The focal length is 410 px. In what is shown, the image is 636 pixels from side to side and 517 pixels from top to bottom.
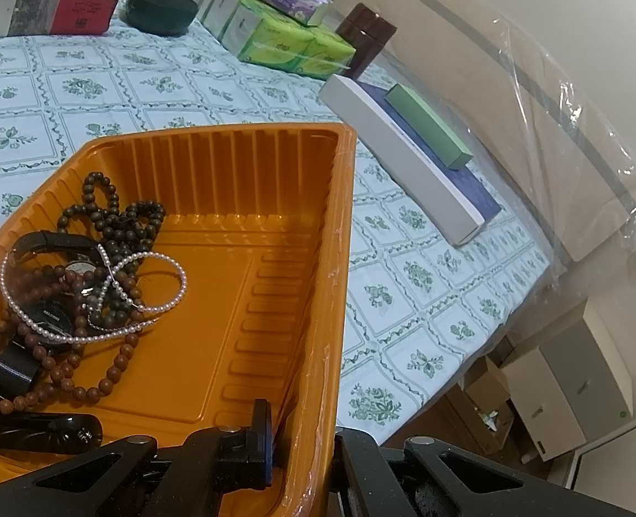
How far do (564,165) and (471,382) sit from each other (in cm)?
83.0

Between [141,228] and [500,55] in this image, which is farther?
[500,55]

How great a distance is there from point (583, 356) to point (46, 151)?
4.638 ft

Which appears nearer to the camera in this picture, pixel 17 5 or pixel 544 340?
pixel 17 5

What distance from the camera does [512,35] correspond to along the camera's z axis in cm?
131.0

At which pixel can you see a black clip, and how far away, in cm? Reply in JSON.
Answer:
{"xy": [35, 431], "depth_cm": 14.4}

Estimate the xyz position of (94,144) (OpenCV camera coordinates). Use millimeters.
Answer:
(-167, -92, 277)

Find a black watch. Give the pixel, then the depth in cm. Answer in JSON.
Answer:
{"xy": [52, 316], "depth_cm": 19.4}

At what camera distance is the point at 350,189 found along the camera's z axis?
195mm

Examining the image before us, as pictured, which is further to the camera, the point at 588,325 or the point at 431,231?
the point at 588,325

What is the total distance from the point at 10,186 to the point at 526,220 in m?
1.374

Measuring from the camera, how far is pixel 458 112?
1.475 meters

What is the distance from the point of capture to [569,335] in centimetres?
114.0

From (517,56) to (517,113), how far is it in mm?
238

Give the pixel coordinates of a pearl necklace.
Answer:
(145,283)

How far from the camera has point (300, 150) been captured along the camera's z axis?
0.903 feet

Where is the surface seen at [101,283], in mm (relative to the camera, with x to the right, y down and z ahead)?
(-126, 12, 218)

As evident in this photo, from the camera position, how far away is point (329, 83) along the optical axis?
26.36 inches

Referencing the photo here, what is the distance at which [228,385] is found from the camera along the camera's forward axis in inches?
7.49

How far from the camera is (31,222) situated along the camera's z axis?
0.212 m
